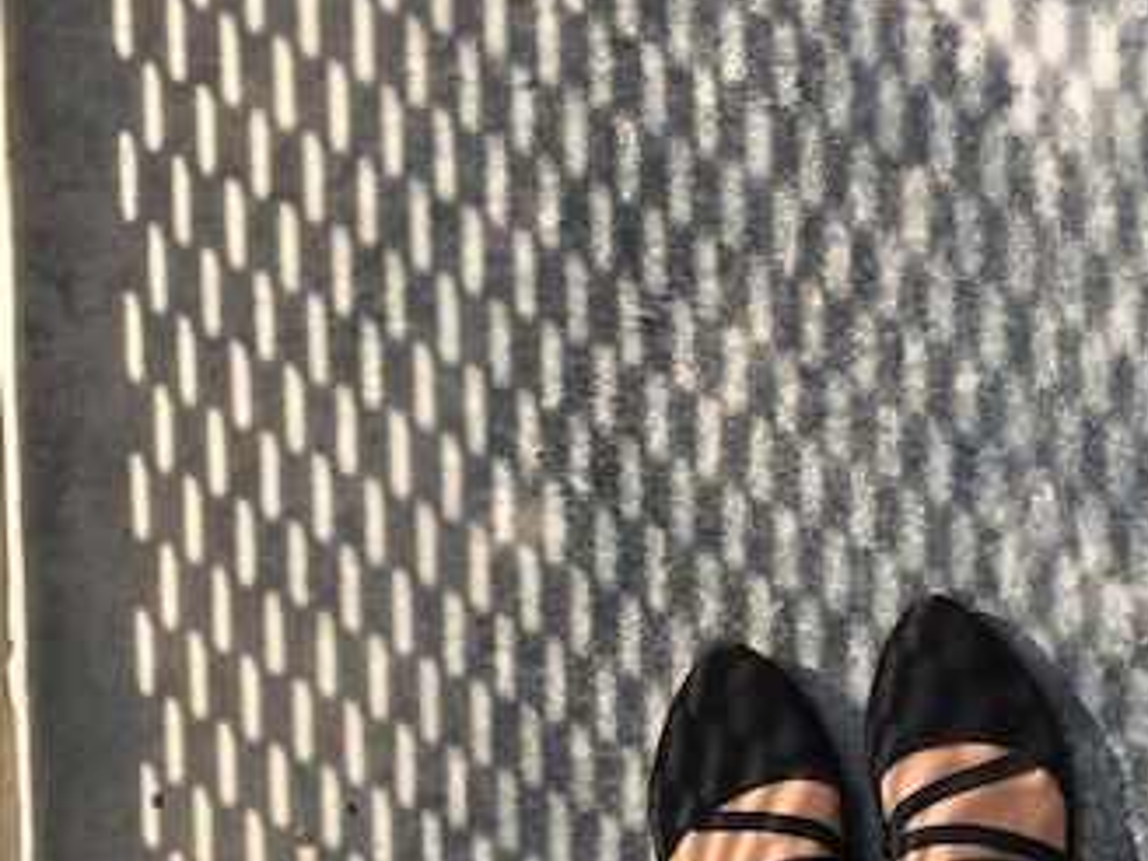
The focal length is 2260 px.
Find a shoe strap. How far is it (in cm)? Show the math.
Pixel: (964, 785)
Opposite edges: (887, 827), (1048, 747)
Size in pixels = sqrt((1048 - 887)^2 + (827 - 747)^2) = 180 px
True size: about 8.5 cm
Distance = focal length * true size / size in pixels = 2260 * 8.5 / 180 = 106.7 cm
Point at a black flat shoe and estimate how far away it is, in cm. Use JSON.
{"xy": [726, 764], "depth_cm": 107.7}
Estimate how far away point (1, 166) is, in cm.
110.7
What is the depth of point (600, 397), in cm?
108.6
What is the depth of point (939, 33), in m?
1.068
